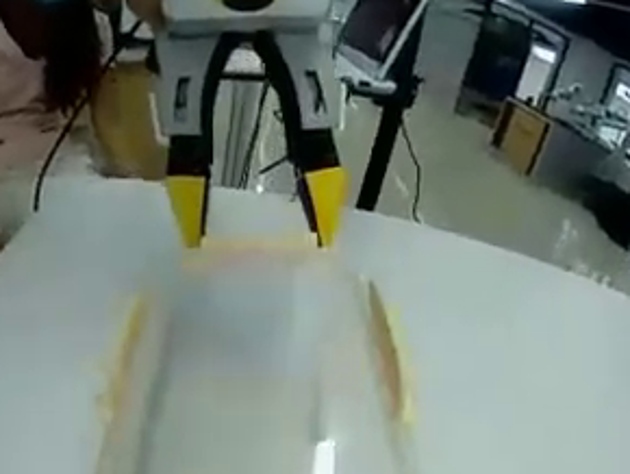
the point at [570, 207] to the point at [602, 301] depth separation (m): 3.62
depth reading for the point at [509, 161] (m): 4.77
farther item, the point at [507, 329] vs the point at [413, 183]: point at [413, 183]
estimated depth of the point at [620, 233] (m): 3.99
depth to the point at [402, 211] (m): 2.70
